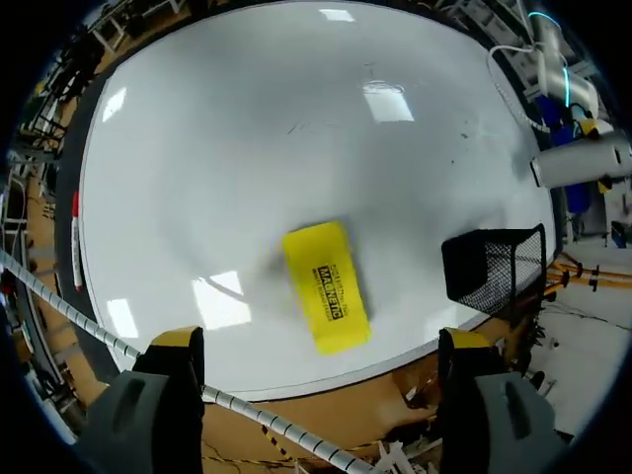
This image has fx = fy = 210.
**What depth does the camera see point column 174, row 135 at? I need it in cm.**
16.3 centimetres

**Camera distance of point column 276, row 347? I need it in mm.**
182 millimetres

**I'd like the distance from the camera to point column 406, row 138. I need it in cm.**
19.1 centimetres

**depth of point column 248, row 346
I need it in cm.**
17.8 centimetres

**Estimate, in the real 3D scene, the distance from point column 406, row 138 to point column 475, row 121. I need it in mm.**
150 millimetres

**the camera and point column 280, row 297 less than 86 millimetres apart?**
no

